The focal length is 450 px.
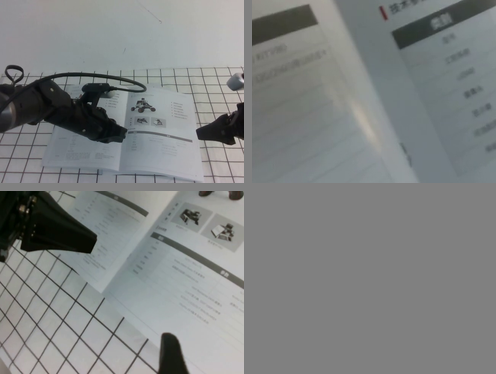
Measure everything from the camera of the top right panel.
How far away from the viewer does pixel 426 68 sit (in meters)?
0.19

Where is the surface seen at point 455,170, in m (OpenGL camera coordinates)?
(0.035, -0.034, -0.192)

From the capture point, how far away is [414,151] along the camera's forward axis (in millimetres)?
185

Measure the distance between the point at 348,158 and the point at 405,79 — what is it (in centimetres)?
4.1

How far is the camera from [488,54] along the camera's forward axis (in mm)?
207

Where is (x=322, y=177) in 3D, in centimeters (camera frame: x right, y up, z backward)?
(-1.9, -3.1, -16.5)

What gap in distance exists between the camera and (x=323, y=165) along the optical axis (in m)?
0.17

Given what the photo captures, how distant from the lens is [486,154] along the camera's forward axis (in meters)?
0.20

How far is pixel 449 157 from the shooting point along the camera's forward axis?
0.19 metres

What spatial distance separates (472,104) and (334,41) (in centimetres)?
6.8

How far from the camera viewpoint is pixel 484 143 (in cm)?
19.9

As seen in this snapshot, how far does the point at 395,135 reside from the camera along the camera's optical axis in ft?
0.60

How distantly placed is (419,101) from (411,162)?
2.6 cm

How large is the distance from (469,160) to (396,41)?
0.06m

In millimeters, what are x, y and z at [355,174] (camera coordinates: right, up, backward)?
(-7, -31, -170)

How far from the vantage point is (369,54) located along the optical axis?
0.18 meters
